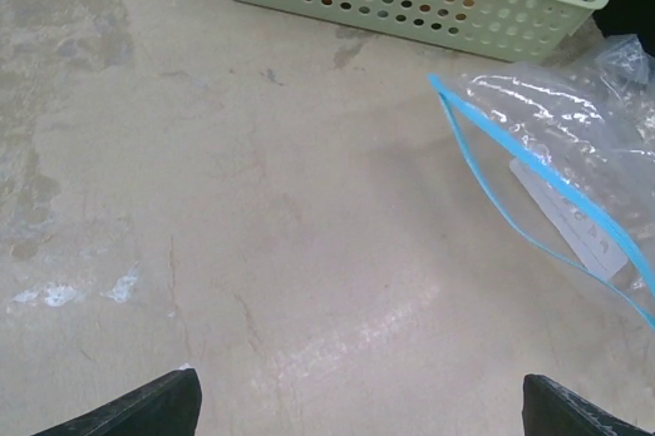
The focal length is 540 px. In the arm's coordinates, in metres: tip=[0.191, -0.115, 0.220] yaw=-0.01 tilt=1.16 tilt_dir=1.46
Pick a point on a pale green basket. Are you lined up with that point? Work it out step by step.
Pale green basket: at (502, 24)
Where the gripper would land if lowered straight down: (293, 428)
Offset right in the image ≈ 0.142 m
Offset up in the image ≈ 0.311 m
Image right, in the arm's axes = (cos(yaw), sin(yaw)) = (cos(-0.01), sin(-0.01)) = (1.000, -0.010)
Image up, in the arm's axes = (-sin(yaw), cos(yaw)) = (0.010, 1.000)
Move = offset right × image right + offset up × image up = 0.142 × (1.000, -0.010) + 0.311 × (0.010, 1.000) = (0.145, 0.310) m
Target = tip + move = (0.191, -0.115) + (0.145, 0.310) = (0.336, 0.195) m
Distance to move = √(0.145² + 0.310²) = 0.342 m
Lined up (within 0.02 m)? 0.342 ≥ 0.02, so no
